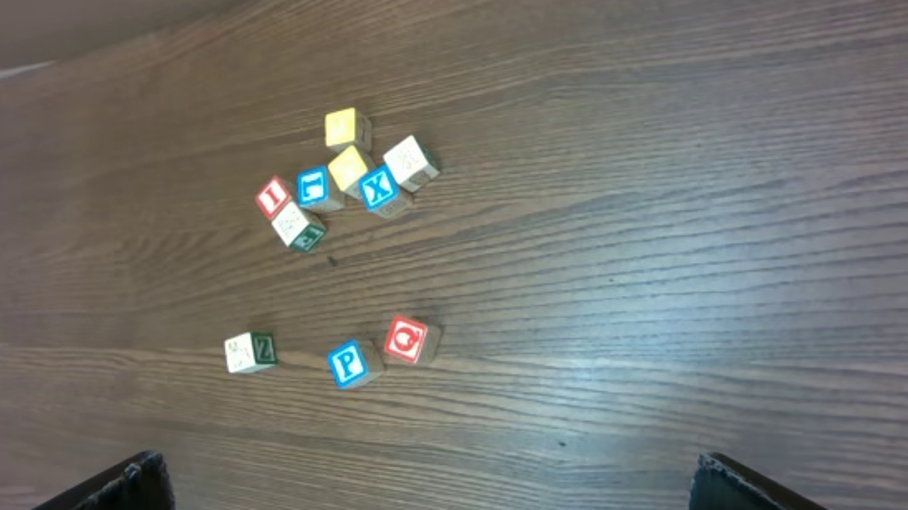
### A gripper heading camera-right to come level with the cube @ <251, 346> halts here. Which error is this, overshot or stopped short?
overshot

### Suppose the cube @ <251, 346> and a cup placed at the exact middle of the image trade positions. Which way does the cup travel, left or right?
left

